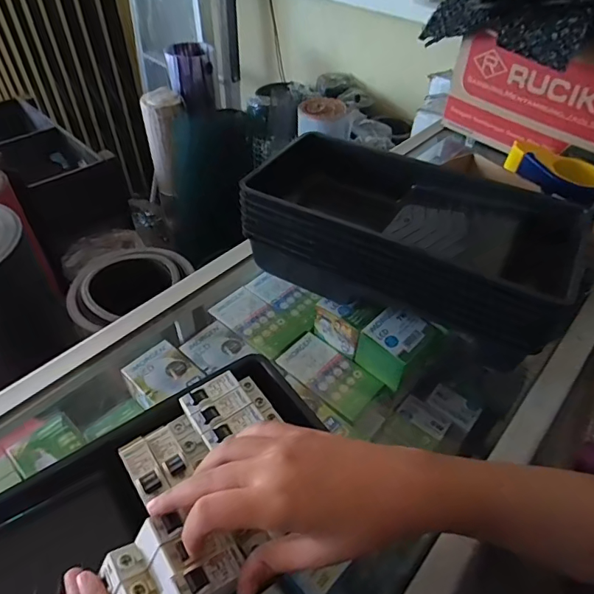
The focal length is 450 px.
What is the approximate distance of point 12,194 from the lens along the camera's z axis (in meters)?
1.128

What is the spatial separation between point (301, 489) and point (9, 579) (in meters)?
0.214

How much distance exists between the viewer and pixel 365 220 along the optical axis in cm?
55.5

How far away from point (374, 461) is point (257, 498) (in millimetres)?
70

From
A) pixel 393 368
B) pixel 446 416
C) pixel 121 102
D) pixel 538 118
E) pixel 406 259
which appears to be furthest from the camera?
pixel 121 102

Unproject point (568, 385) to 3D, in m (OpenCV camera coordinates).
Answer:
(0.265, 0.087, 0.439)

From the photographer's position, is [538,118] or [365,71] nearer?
[538,118]

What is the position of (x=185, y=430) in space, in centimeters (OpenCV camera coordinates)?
(-8.6, 10.2, 35.3)

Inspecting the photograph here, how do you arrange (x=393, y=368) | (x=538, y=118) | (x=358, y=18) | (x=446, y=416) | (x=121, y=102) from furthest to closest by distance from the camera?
(x=121, y=102) > (x=358, y=18) > (x=538, y=118) > (x=446, y=416) > (x=393, y=368)

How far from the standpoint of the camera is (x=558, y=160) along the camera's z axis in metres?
0.652

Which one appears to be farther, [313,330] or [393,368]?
[313,330]

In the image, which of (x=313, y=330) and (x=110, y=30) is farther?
(x=110, y=30)

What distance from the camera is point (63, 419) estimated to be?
1.576 ft

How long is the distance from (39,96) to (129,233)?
104.8cm

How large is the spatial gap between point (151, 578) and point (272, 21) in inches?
69.12

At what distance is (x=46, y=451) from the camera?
0.455 m

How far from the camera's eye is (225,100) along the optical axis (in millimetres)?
1685

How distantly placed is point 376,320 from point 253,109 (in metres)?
1.041

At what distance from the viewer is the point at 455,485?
249mm

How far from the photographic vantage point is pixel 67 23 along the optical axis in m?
1.970

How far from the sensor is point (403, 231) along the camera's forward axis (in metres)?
0.459

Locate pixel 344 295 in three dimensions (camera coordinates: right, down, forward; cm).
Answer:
(5.2, -0.2, 49.5)

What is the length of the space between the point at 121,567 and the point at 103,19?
2.418m
